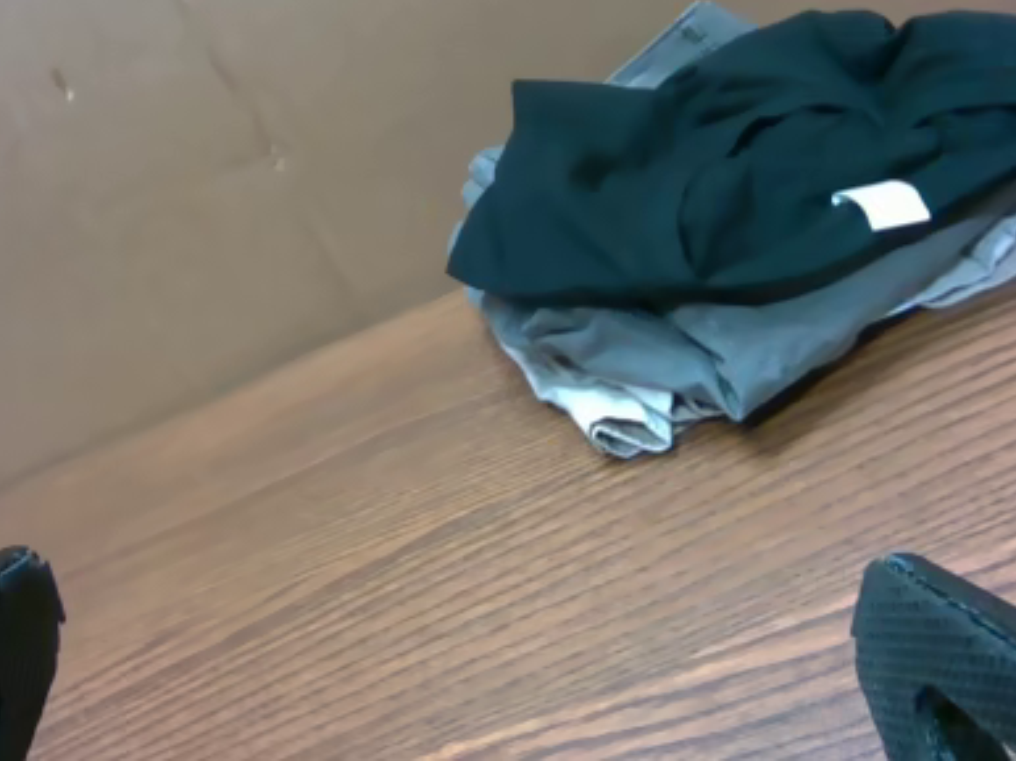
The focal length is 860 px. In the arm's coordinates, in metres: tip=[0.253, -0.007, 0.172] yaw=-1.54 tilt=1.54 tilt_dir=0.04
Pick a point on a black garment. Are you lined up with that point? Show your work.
Black garment: at (654, 204)
Spot straight below the gripper: below the image
Error right in the image ≈ 0.053 m
Error up in the image ≈ 0.293 m
Image right, in the arm's axes = (cos(yaw), sin(yaw)) = (cos(-1.54), sin(-1.54)) = (0.031, -1.000)
Image up, in the arm's axes = (-sin(yaw), cos(yaw)) = (1.000, 0.031)
Move = error right × image right + error up × image up = 0.053 × (0.031, -1.000) + 0.293 × (1.000, 0.031) = (0.295, -0.044) m
Target = tip + move = (0.253, -0.007) + (0.295, -0.044) = (0.548, -0.051) m
Length of the move = √(0.295² + (-0.044)²) = 0.298 m
Lined up (within 0.02 m)? 0.298 ≥ 0.02, so no
